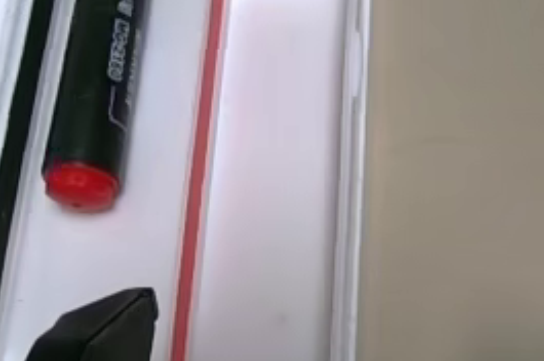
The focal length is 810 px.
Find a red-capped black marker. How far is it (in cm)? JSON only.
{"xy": [99, 83], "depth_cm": 19.3}
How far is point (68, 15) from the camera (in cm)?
21.1
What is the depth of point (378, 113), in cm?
20.1
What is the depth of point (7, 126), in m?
0.192
